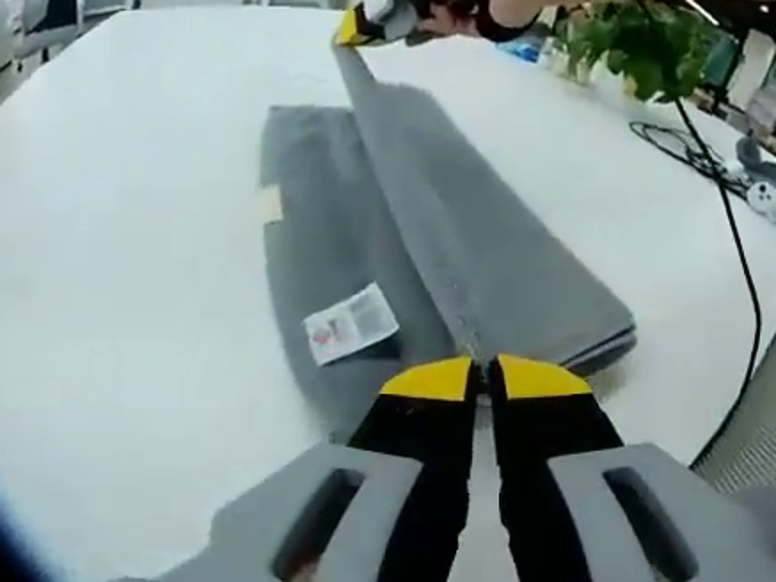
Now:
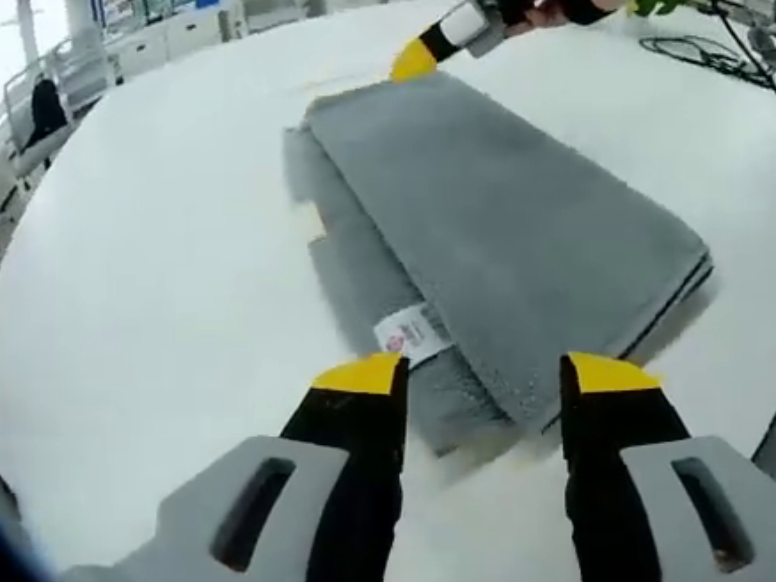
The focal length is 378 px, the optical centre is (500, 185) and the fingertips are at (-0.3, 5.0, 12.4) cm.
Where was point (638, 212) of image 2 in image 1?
[567, 270]
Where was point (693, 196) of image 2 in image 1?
[634, 278]
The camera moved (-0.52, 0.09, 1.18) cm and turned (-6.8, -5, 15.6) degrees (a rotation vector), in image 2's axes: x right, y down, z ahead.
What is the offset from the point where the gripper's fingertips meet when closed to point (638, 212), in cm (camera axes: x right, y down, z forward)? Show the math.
Match in image 1: (567, 270)
Lens distortion: too large to triangulate
Depth: about 23.3 cm
Right of the camera: about 8.9 cm
Down from the camera: about 1.7 cm
From the fingertips = (right, down, depth) - fingertips = (8.9, 1.7, 23.3) - (-0.3, 5.0, 12.4) = (9.2, -3.3, 10.9) cm
If I closed now, would that point be between the fingertips? no
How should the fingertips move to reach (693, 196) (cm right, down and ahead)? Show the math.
Match in image 1: (634, 278)
Lens distortion: too large to triangulate
Depth: about 28.3 cm
Right of the camera: about 15.9 cm
Down from the camera: about 0.9 cm
From the fingertips = (right, down, depth) - fingertips = (15.9, 0.9, 28.3) - (-0.3, 5.0, 12.4) = (16.2, -4.1, 15.9) cm
If I closed now, would that point be between the fingertips? no
